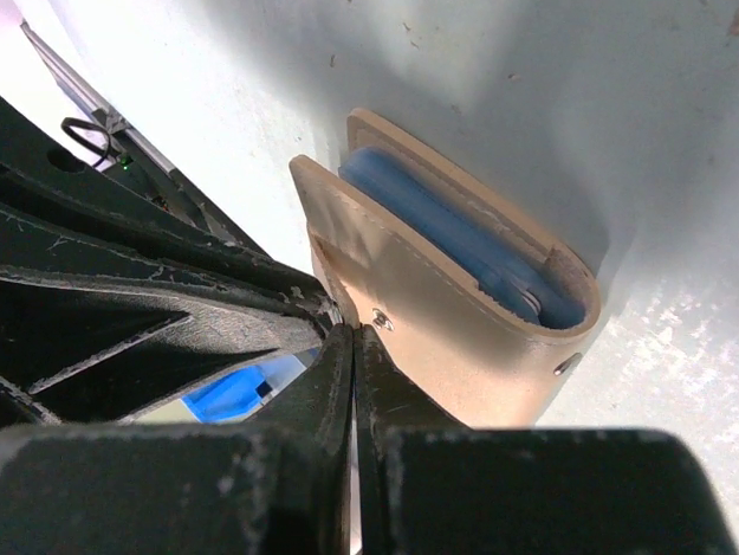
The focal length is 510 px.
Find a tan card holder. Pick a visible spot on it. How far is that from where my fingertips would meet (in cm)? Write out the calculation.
Where the fingertips would meet: pixel (354, 332), depth ~ 14.9 cm
Tan card holder: pixel (486, 360), depth ~ 11.3 cm
Ahead = object depth - fingertip depth = 11.3 - 14.9 = -3.6 cm
Right of the fingertips ~ 2.9 cm
Down from the fingertips ~ 0.2 cm
Straight-line distance = sqrt(ahead**2 + right**2 + down**2) = sqrt((-3.6)**2 + 2.9**2 + 0.2**2) = 4.6 cm
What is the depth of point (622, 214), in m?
0.084
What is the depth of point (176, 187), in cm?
39.0
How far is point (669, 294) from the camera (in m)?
0.086
